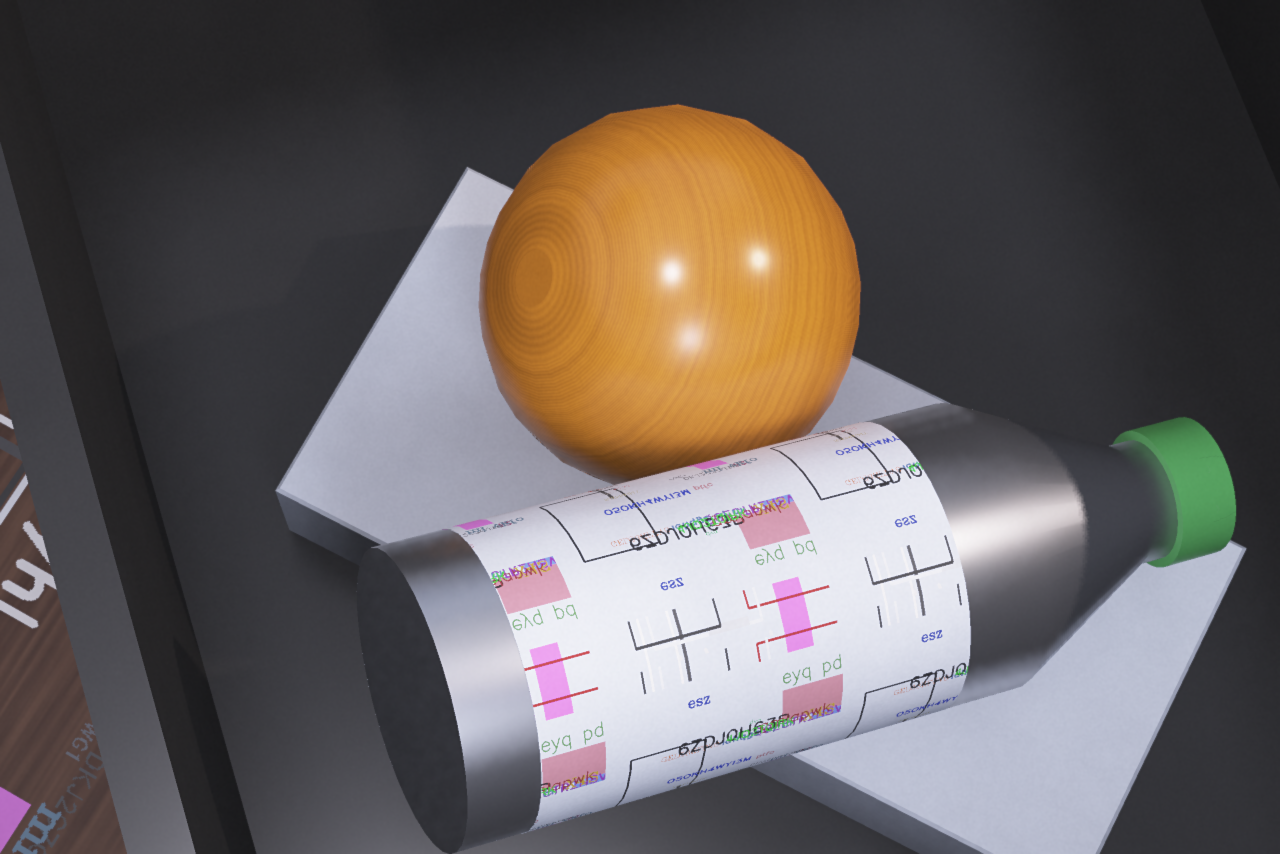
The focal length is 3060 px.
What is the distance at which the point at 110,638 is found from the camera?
0.53 m

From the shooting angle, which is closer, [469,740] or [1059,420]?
[469,740]

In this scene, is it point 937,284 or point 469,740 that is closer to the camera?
point 469,740

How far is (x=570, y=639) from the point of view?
57.7 centimetres

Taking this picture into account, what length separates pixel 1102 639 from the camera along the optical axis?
0.67 metres

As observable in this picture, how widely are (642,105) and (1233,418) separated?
0.16 m

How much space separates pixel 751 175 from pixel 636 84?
13.0 centimetres

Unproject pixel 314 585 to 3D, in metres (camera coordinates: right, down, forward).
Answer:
(-0.075, 0.037, 0.706)

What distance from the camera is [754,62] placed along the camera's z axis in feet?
2.46

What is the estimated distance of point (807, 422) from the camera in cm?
63.8

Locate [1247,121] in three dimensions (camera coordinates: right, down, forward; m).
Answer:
(0.148, -0.074, 0.745)

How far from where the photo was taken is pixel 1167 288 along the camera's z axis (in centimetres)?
73.1

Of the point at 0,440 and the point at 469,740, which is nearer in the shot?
the point at 469,740

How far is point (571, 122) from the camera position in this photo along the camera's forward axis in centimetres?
74.4

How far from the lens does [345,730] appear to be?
69.5 cm

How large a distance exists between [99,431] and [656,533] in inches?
4.30

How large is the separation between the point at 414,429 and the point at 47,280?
0.426 feet
